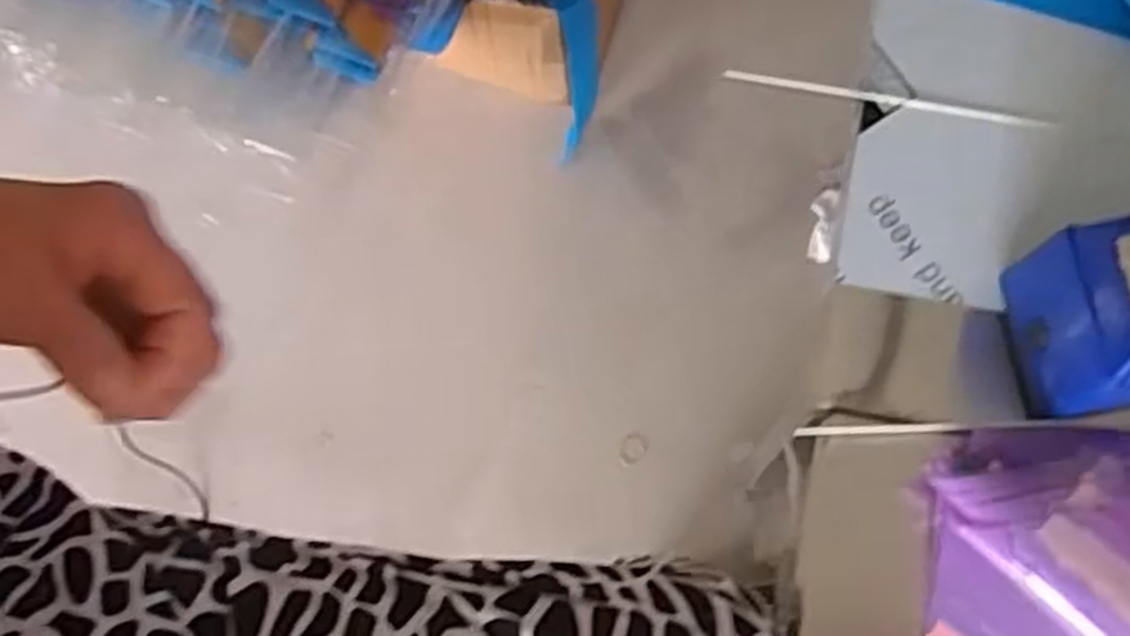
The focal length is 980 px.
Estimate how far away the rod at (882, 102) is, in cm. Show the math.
Edge pixels: (721, 76), (1041, 126)
Real span ≈ 15.3 cm
Span in the image = √((1041 - 721)² + (126 - 76)²) = 324 px
Depth = focal length × real span / span in the image = 980 × 15.3 / 324 = 46.3 cm
